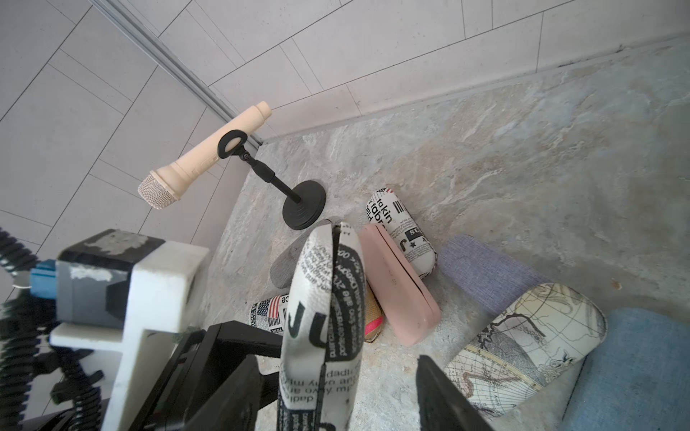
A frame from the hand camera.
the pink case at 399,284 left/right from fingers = right: 0.083 m
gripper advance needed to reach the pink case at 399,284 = 0.190 m
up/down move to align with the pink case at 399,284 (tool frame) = down: 0.113 m
